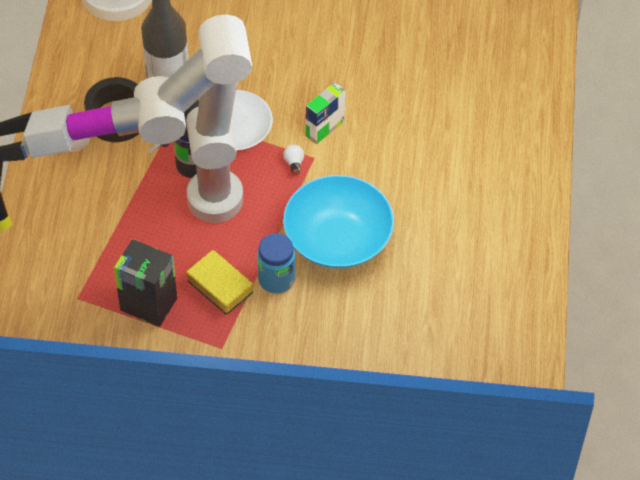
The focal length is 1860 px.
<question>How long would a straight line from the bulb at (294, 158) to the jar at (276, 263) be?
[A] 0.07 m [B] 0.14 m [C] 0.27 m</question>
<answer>C</answer>
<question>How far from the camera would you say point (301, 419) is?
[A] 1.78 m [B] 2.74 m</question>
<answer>B</answer>
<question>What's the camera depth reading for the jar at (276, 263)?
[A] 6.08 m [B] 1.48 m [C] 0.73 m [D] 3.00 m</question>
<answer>D</answer>
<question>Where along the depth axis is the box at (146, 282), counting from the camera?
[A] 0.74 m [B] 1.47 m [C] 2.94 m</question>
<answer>C</answer>
